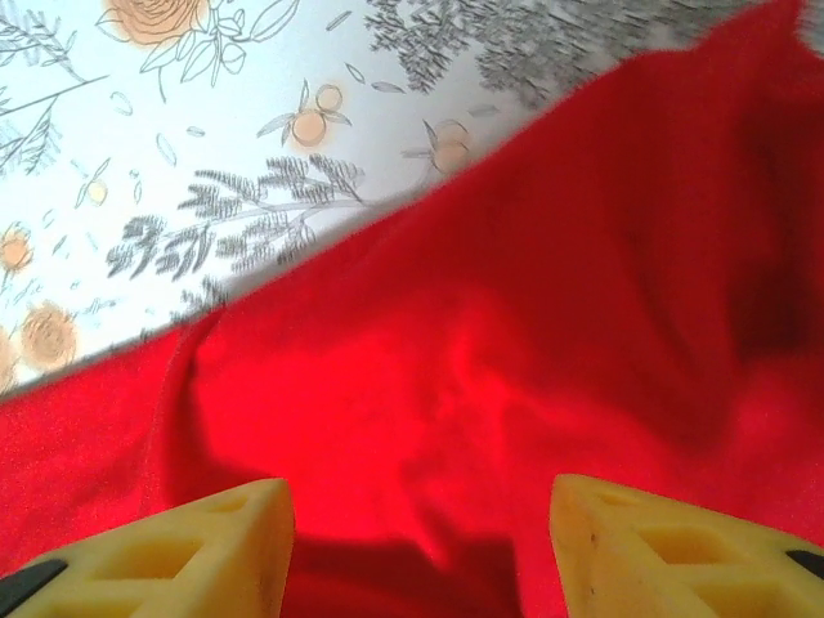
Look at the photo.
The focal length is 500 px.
measured fingertip distance to the red cloth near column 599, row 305 = 65 millimeters
